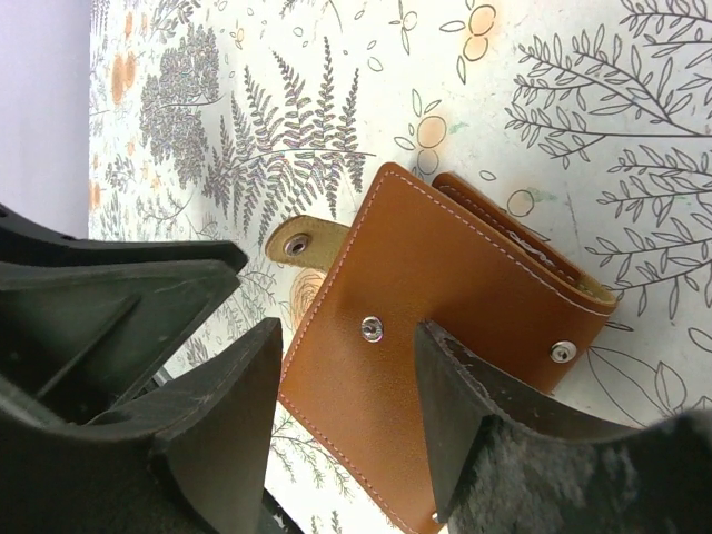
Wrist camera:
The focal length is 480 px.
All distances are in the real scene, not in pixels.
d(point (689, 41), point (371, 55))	10.9 centimetres
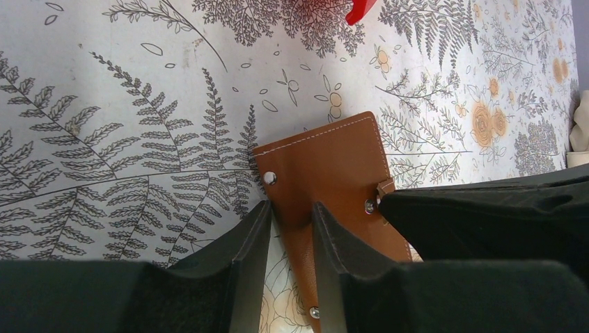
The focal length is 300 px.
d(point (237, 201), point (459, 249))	10.1 centimetres
